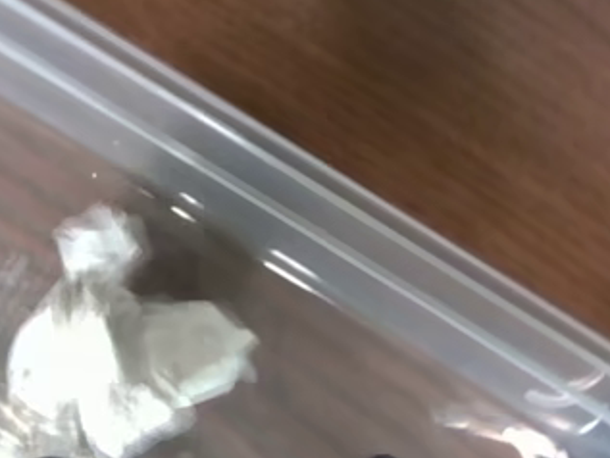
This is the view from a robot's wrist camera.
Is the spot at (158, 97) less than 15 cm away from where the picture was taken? No.
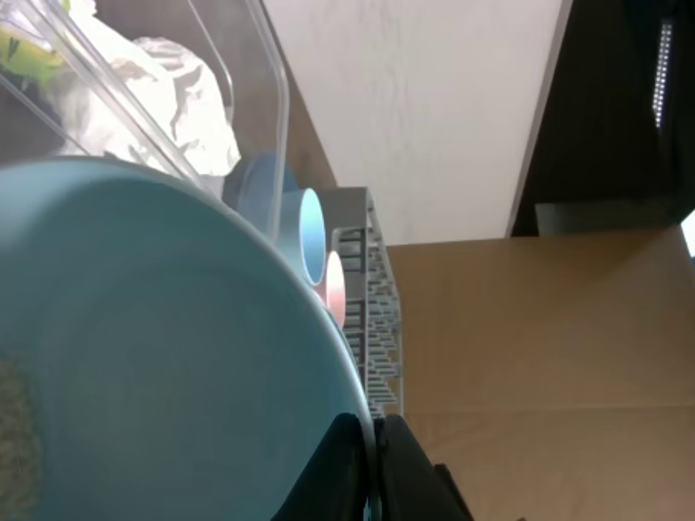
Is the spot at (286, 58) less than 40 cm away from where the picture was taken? No.
